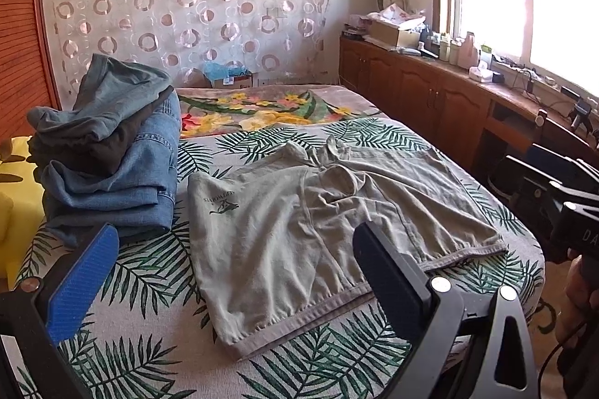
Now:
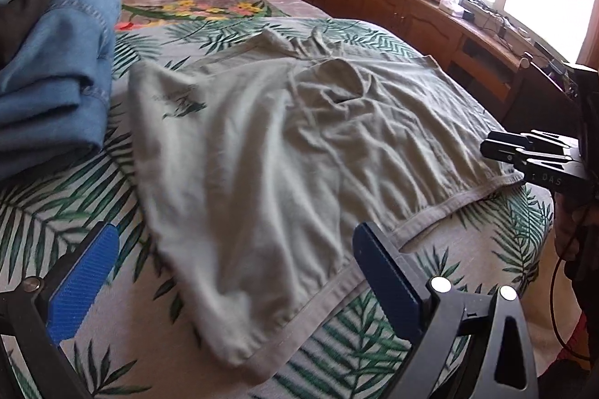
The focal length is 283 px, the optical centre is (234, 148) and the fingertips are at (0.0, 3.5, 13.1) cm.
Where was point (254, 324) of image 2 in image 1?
[244, 328]
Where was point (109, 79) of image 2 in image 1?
[175, 183]
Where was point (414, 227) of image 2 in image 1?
[367, 287]
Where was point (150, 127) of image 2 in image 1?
[201, 219]
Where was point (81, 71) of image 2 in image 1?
[159, 183]
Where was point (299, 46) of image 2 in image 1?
[313, 156]
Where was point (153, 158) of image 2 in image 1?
[201, 238]
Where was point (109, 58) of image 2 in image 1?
[175, 167]
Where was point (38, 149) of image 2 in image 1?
[130, 227]
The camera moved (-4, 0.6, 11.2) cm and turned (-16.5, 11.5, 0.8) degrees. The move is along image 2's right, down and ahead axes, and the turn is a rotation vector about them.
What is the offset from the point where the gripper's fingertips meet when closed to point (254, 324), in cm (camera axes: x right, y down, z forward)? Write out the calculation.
Match in image 1: (244, 328)
Lens distortion: too large to triangulate
Depth by eye ≈ 10.4 cm
Right of the camera ≈ 0.9 cm
Down from the camera ≈ 7.6 cm
From the fingertips = (right, down, depth) - fingertips = (0.9, 7.6, 10.4) - (0.0, 3.5, 13.1) = (0.9, 4.1, -2.7) cm
Between the fingers? no
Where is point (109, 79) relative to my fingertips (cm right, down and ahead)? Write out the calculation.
Match in image 1: (175, 183)
Lens distortion: too large to triangulate
Depth by eye ≈ 20.7 cm
Right of the camera ≈ -10.1 cm
Down from the camera ≈ -5.6 cm
From the fingertips = (right, down, depth) - fingertips = (-10.1, -5.6, 20.7) - (0.0, 3.5, 13.1) = (-10.1, -9.1, 7.6) cm
Between the fingers? no
